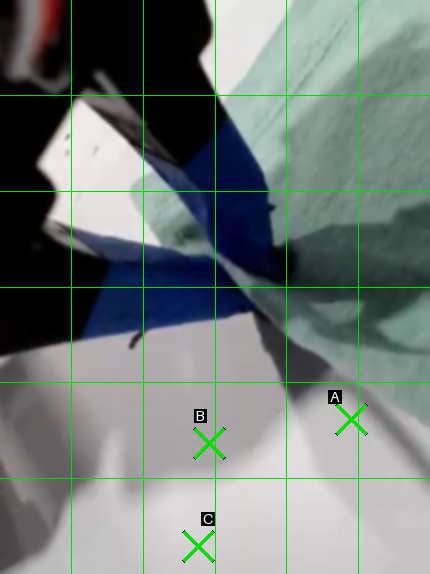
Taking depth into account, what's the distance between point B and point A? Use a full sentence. A straight line from point B to point A would be 4.6 centimetres long.
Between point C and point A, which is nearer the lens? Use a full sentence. In this photo, of point A and point C, the one closer to the camera is point A.
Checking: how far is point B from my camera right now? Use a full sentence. Along the camera's viewing axis, point B is 16.1 centimetres out.
